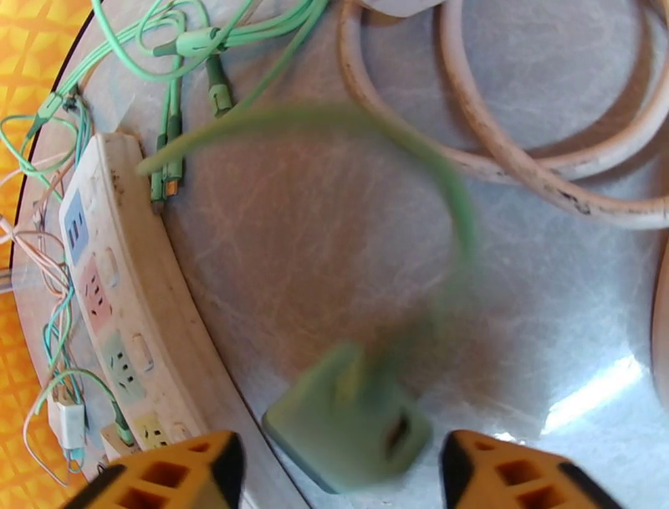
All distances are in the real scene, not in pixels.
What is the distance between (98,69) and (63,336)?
240 mm

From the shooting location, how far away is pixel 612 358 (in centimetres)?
8.3

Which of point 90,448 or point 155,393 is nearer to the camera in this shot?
point 155,393

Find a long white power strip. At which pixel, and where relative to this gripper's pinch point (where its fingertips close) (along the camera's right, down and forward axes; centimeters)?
[109, 310], offset (-11.3, -2.8, 5.3)

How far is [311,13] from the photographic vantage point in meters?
0.108

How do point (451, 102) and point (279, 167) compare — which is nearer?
point (451, 102)

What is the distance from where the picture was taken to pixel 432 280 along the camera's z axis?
0.107 meters

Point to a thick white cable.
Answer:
(518, 159)

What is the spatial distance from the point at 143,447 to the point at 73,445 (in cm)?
21.1

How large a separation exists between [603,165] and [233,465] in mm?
134

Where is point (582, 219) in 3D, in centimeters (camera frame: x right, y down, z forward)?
(7.3, -1.5, 8.4)

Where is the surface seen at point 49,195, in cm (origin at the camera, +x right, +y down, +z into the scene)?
(-28.3, -7.2, 24.7)

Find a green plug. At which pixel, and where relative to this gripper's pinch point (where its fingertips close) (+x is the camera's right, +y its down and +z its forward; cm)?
(347,419), offset (0.1, -0.3, 1.0)

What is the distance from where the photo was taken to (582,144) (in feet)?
0.263

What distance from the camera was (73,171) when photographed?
21.1 centimetres

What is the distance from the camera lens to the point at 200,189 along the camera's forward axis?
145 mm

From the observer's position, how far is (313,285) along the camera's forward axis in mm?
126

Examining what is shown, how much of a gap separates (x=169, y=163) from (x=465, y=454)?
0.527 feet

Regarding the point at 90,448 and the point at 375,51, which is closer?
the point at 375,51

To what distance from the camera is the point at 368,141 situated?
11.0 cm
